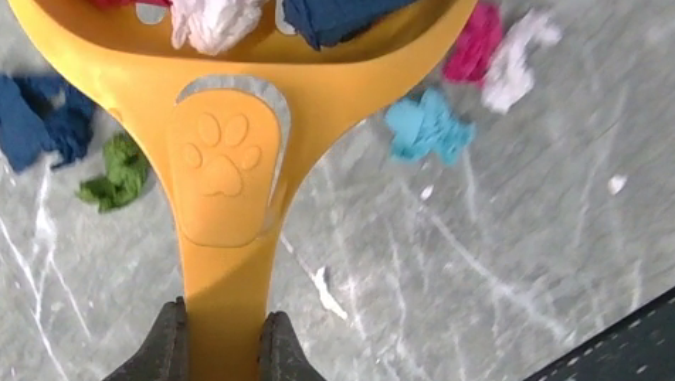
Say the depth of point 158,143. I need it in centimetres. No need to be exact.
12 centimetres
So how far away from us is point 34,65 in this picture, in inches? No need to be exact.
14 inches
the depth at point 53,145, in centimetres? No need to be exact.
33 centimetres
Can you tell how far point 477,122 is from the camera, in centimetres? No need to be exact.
36 centimetres
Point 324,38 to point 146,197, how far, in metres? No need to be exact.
0.27 metres
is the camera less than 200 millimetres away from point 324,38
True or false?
true
